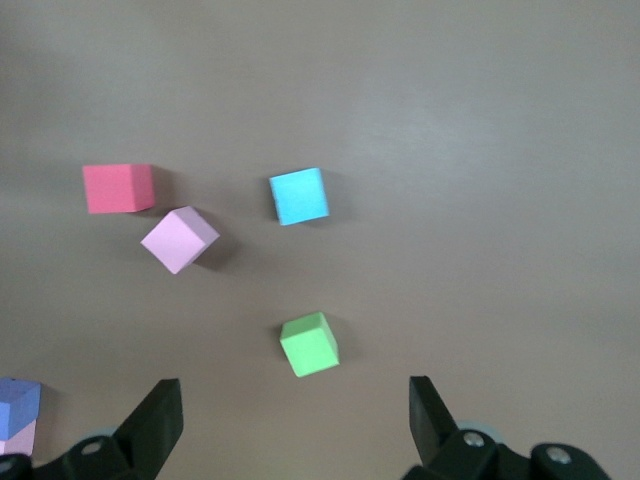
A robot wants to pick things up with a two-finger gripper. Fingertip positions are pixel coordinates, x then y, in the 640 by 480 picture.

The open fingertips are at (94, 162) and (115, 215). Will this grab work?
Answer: Yes

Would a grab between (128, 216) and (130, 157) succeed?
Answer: Yes

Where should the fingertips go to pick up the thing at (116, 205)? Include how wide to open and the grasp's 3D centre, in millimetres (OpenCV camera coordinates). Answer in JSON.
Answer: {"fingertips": [[121, 154], [125, 219]], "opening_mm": 86, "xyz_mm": [-262, -71, 507]}

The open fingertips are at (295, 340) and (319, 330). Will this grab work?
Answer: No

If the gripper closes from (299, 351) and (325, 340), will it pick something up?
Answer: No

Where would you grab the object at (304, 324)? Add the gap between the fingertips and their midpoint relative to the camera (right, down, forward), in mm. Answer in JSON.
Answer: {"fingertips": [[284, 357], [340, 334]], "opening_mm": 87, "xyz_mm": [-14, 148, 547]}

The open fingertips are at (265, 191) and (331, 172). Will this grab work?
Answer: Yes

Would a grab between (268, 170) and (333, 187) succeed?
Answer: Yes

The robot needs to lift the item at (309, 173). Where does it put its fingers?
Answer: [[271, 201], [330, 188]]

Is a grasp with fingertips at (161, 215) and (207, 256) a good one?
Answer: Yes

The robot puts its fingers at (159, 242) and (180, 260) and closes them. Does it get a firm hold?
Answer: No

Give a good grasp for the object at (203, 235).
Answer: [[175, 205], [189, 270]]

